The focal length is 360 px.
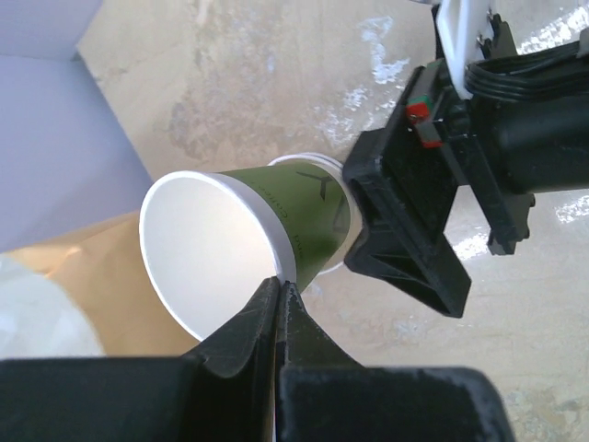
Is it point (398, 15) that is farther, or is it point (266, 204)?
point (398, 15)

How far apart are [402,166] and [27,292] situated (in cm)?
19.6

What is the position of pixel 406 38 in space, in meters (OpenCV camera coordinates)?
(0.092, -0.162, 0.310)

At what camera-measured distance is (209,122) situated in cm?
43.3

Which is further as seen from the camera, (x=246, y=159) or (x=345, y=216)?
(x=246, y=159)

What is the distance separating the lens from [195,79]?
0.42 meters

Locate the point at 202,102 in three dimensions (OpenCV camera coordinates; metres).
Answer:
(-0.118, -0.145, 0.429)

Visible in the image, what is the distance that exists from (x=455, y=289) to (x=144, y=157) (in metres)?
0.46

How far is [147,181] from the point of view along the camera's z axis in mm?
518

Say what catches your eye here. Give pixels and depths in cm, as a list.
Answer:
- green cup (313, 221): 16.3 cm

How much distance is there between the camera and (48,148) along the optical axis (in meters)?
0.45

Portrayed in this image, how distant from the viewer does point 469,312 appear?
35.8cm

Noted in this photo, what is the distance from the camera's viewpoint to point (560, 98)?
0.12 m

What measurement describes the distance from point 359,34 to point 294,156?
133mm

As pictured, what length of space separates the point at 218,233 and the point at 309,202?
0.05 m

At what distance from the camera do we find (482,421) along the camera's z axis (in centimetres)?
3.0

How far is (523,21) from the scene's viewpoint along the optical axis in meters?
0.27

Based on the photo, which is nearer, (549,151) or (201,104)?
(549,151)
